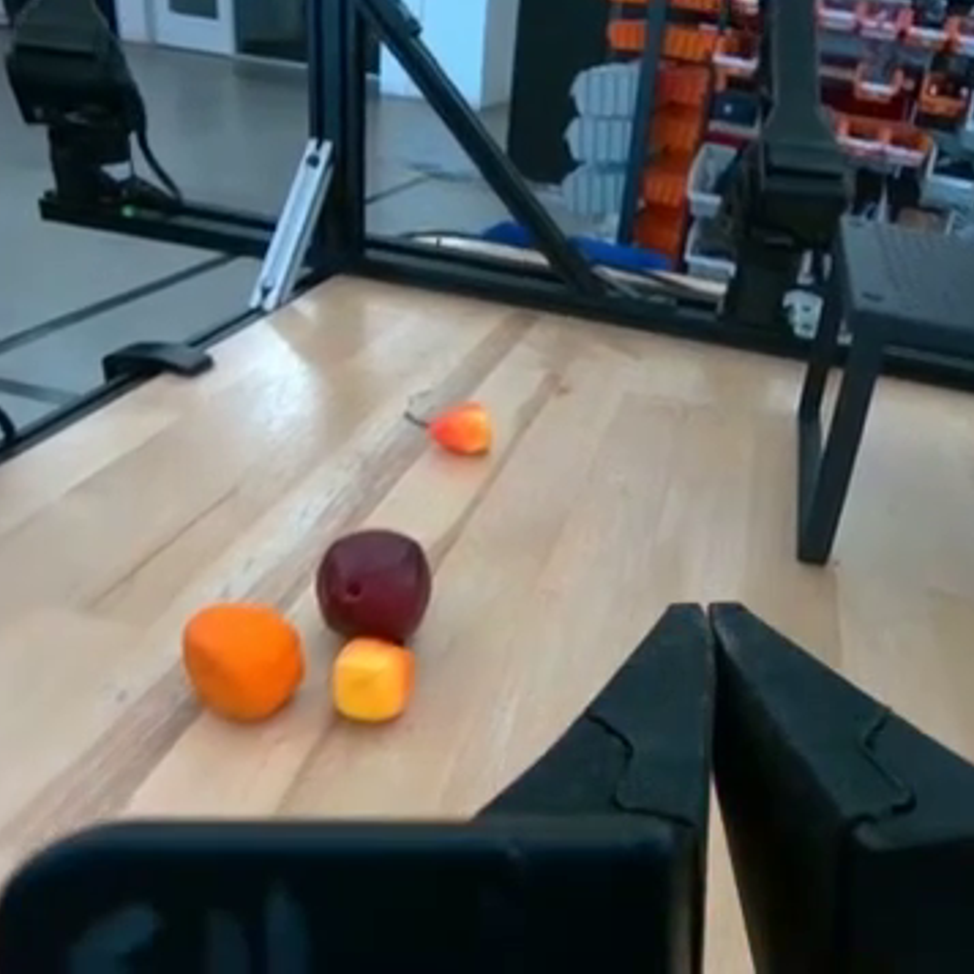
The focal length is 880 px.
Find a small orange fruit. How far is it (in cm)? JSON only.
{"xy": [244, 661], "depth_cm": 30.2}
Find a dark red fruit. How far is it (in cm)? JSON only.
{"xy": [372, 582], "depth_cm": 33.7}
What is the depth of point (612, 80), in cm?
263.5
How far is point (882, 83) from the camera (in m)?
2.14
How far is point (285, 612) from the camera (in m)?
0.37
